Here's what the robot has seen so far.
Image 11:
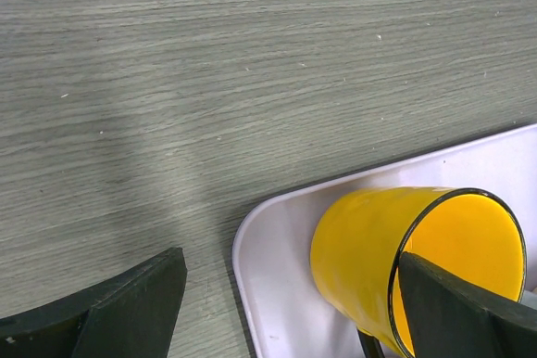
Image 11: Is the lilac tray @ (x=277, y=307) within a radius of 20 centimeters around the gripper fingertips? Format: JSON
{"estimate": true}
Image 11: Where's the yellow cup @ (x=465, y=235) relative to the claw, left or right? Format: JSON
{"estimate": "right"}
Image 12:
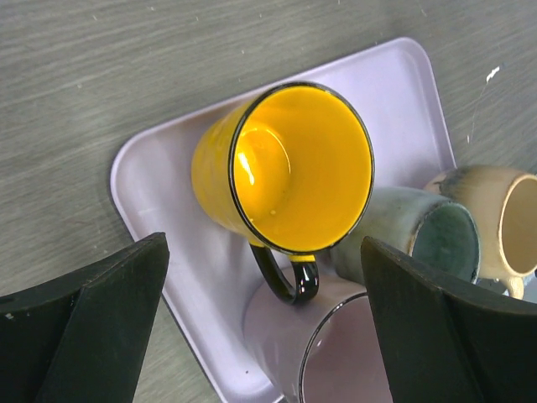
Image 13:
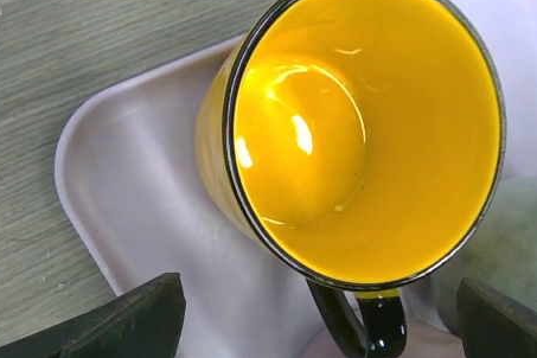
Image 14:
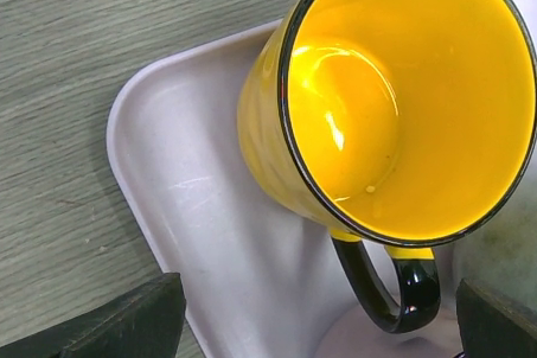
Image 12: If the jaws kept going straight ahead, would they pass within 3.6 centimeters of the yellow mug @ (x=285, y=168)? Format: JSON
{"estimate": false}
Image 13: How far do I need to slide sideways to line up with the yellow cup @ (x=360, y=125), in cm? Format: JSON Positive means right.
{"right_cm": 1.7}
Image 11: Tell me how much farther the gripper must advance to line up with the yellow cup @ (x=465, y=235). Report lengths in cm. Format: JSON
{"estimate_cm": 3.9}
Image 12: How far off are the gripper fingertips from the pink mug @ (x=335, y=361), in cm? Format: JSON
{"estimate_cm": 15.9}
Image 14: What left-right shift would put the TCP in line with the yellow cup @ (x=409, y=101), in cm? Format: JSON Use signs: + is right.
{"right_cm": 3.8}
